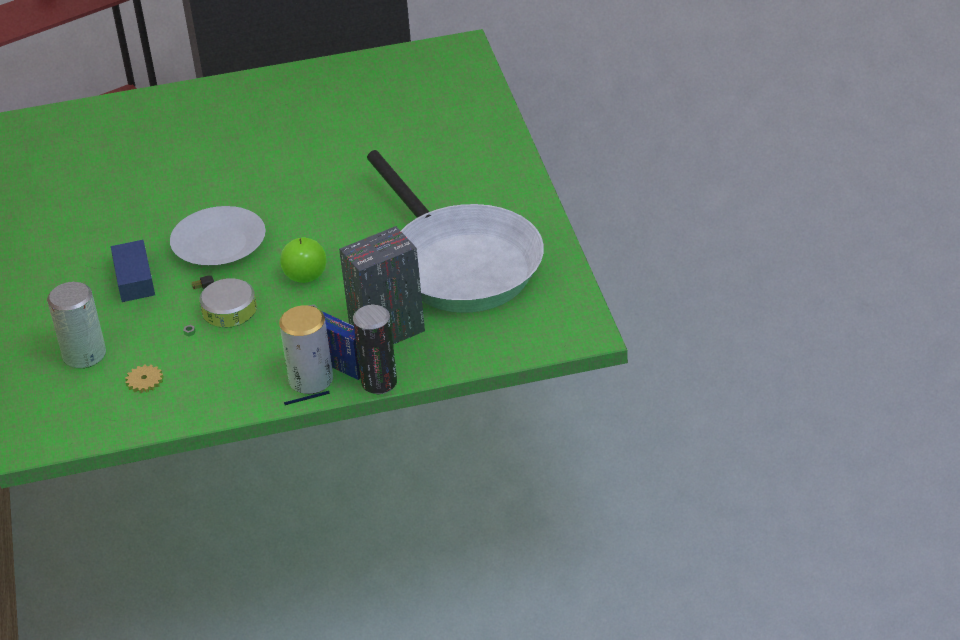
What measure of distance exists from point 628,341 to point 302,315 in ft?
3.823

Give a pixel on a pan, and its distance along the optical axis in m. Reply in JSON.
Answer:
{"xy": [467, 249], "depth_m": 3.002}

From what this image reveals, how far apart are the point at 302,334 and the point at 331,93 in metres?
0.804

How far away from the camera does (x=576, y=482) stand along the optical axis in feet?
11.332

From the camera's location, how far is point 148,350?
9.396 feet

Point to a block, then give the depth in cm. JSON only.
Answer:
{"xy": [132, 270], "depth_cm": 295.7}

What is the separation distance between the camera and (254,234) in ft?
10.004

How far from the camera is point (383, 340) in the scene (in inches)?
106.06

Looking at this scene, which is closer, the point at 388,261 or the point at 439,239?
the point at 388,261

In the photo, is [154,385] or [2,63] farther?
[2,63]

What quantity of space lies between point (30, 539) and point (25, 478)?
2.513 feet

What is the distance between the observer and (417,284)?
279.8cm

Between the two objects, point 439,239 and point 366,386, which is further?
point 439,239

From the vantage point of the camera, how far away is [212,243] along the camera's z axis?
3050 millimetres

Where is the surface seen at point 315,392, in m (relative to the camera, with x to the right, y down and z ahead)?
(-0.241, 0.106, 2.763)

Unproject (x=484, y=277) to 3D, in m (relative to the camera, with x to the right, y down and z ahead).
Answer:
(0.007, -0.066, 2.946)

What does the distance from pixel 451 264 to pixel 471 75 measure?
54.5cm

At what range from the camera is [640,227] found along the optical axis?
13.183 feet

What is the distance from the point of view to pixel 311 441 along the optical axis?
140.74 inches
